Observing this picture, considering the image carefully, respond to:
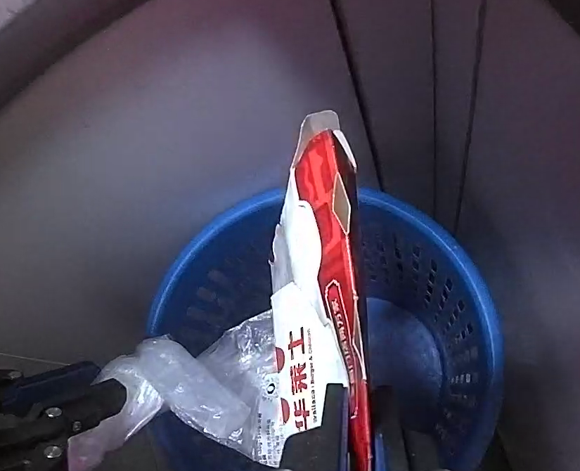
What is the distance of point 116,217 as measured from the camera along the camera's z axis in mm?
268

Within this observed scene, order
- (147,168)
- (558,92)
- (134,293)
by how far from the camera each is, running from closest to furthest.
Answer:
1. (558,92)
2. (147,168)
3. (134,293)

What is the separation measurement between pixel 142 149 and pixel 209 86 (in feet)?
0.170

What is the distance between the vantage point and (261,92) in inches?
8.79

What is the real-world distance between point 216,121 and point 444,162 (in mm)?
184

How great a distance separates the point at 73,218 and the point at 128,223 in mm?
40

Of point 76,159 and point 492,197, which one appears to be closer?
point 76,159

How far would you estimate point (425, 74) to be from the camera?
250 millimetres

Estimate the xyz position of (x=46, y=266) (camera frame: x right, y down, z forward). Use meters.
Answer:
(-0.175, 0.017, 0.275)

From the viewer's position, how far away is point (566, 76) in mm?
114

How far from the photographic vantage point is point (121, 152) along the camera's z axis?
0.220m

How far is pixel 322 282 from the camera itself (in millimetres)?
125

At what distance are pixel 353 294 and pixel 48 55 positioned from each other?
0.500 feet

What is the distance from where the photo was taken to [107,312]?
1.205 ft

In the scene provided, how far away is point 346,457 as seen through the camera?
8.6 centimetres

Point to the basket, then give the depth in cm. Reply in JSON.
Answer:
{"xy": [440, 287], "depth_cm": 28.3}

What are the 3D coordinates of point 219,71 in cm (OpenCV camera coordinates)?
(-3.6, -8.0, 20.0)

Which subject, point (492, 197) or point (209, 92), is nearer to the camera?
point (209, 92)
